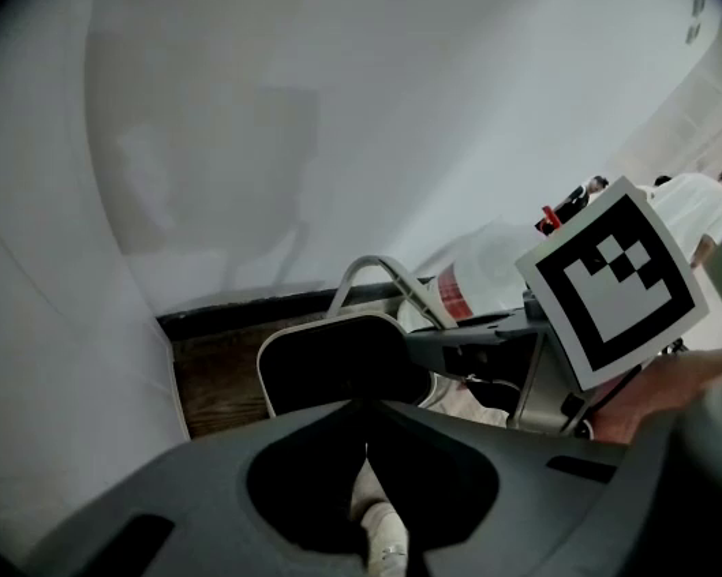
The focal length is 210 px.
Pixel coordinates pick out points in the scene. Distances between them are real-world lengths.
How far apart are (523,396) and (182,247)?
0.317 m

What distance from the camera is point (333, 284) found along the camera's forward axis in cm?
44.8

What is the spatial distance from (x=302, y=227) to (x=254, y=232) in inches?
2.44

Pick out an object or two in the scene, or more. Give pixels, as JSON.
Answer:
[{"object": "bin", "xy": [333, 362]}]

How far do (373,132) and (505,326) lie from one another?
21.5 centimetres

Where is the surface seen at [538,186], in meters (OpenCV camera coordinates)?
(0.500, -0.298, 0.449)

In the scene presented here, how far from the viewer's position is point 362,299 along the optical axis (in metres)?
0.583

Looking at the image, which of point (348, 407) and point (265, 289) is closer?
point (348, 407)

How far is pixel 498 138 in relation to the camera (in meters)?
0.252

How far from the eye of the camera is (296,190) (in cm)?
21.1

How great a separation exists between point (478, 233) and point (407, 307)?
0.284 m

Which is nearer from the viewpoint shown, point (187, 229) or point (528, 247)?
point (187, 229)

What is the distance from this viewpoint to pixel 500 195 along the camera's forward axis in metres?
0.415

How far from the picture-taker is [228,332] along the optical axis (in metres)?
0.383

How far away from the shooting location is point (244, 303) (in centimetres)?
34.3

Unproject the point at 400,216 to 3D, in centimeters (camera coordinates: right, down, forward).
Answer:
(6.7, -12.4, 34.0)

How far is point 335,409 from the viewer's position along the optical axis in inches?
3.29

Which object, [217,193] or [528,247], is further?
[528,247]
